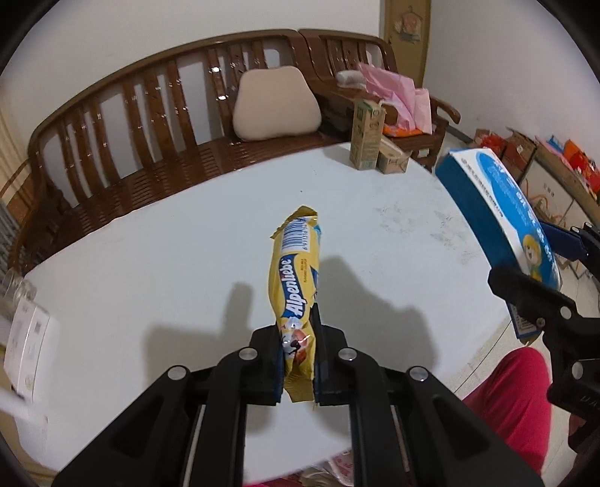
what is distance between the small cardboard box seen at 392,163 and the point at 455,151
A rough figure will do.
337mm.

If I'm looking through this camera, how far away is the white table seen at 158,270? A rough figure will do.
290mm.

